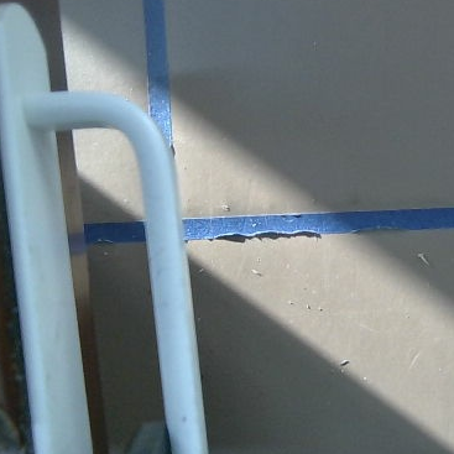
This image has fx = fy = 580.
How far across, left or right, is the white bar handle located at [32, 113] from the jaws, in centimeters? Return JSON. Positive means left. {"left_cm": 7.0}
